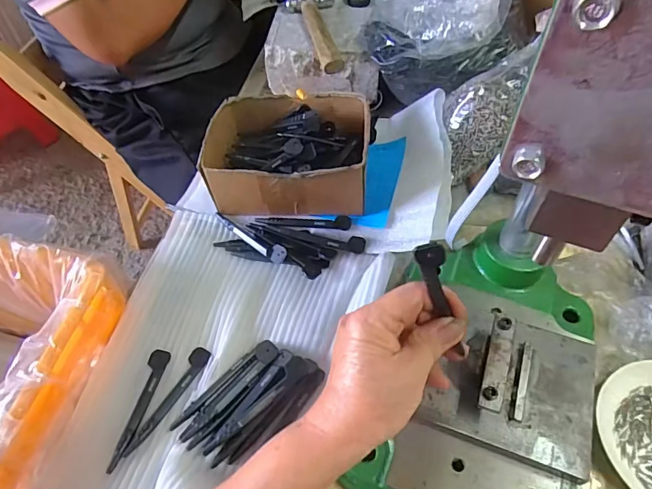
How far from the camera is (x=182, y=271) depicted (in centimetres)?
44.7

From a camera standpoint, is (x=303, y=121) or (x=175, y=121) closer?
(x=303, y=121)

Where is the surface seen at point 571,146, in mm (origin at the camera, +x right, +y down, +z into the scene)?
(84, -33, 156)

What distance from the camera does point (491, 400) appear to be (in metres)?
0.297

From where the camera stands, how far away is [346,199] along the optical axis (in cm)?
44.6

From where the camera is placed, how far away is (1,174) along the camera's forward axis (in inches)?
47.61

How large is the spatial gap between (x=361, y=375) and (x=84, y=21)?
52.0 centimetres

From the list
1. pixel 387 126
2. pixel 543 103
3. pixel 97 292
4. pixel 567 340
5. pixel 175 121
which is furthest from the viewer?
pixel 175 121

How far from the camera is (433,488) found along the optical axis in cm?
30.1

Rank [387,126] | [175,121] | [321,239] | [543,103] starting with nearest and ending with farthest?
[543,103], [321,239], [387,126], [175,121]

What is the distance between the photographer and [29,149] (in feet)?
3.987

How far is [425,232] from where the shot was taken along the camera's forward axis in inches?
16.91

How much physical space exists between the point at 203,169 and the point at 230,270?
0.328 ft

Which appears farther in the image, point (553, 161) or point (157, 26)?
point (157, 26)

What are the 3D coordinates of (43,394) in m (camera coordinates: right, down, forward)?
(-0.228, 0.121, 0.370)

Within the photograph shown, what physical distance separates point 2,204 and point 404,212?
3.754ft

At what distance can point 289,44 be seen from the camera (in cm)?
53.9

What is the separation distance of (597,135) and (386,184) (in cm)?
34.4

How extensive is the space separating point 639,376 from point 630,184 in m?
0.288

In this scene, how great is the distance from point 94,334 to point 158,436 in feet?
0.374

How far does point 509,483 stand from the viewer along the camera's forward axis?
30.2cm

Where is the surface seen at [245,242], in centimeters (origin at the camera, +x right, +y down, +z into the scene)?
(-8.1, -0.2, 46.0)

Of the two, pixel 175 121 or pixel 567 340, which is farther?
pixel 175 121
